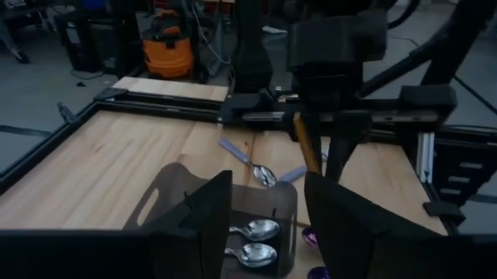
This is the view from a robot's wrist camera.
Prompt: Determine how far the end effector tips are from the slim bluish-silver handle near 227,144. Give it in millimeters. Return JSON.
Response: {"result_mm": 421}

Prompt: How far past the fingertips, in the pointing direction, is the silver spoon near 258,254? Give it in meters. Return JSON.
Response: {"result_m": 0.161}

